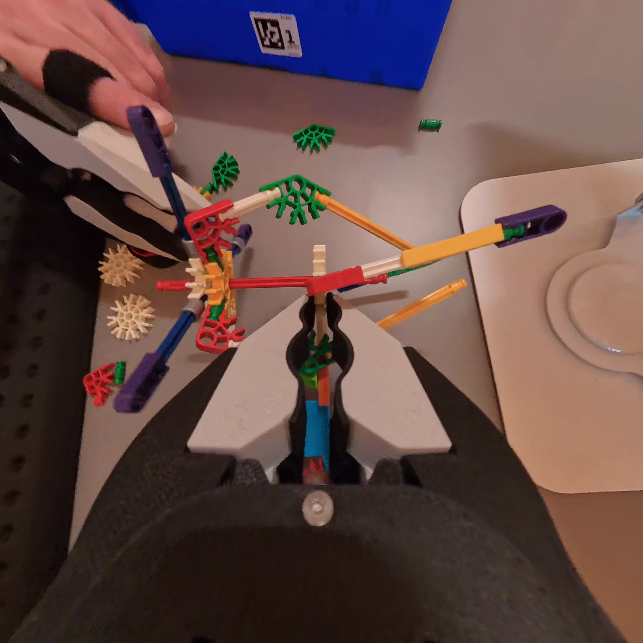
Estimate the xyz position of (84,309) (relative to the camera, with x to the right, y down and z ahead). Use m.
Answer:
(-0.195, -0.010, 0.222)

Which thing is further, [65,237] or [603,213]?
[65,237]

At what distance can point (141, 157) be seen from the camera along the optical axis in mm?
137

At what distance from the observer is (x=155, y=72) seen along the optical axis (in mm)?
181

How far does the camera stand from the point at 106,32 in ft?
0.508

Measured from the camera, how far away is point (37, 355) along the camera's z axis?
0.206m

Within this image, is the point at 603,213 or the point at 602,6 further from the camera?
the point at 602,6

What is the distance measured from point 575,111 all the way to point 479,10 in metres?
0.136

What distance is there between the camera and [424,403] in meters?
0.075

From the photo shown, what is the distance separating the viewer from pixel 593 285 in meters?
0.186

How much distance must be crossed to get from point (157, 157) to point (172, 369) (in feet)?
0.508

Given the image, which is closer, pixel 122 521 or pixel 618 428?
pixel 122 521

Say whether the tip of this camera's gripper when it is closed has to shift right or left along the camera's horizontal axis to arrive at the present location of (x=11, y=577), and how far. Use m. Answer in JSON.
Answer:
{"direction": "left", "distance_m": 0.203}

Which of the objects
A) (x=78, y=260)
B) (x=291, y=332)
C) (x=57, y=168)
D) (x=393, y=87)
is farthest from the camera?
(x=393, y=87)

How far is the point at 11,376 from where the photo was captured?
20.4 cm

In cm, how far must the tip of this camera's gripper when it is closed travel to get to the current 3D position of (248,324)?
8.8

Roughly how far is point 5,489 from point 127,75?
0.285m

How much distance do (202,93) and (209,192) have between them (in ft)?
0.372

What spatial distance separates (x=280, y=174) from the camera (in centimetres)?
24.0

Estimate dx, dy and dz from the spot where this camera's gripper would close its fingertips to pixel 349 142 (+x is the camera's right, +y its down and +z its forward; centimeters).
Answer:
(2.4, -14.4, 8.7)

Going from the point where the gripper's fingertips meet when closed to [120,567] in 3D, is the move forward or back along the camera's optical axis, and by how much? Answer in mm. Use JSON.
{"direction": "back", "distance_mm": 110}

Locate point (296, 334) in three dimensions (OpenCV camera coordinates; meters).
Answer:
(-0.009, 0.005, 0.100)

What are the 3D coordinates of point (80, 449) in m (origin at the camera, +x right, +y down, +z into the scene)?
(-0.186, 0.099, 0.208)

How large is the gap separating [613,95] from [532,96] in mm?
62

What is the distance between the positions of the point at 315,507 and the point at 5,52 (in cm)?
23.3

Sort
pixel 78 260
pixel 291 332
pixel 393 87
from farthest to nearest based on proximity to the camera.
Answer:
pixel 393 87 → pixel 78 260 → pixel 291 332

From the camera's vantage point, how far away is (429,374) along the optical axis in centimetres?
8.4
